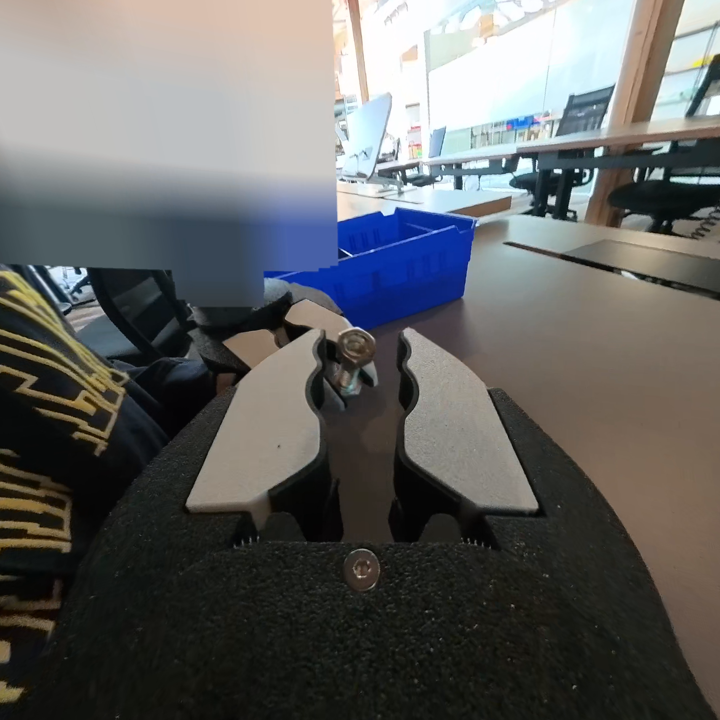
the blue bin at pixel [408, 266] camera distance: 36.8 centimetres.
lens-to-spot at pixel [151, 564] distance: 5.3 centimetres.
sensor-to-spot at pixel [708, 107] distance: 168.3 centimetres.
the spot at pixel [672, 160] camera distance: 128.9 centimetres.
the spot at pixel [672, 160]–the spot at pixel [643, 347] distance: 167.7 centimetres.
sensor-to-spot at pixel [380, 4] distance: 474.7 centimetres.
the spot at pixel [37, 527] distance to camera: 10.4 centimetres.
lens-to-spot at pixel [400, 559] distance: 5.0 centimetres.
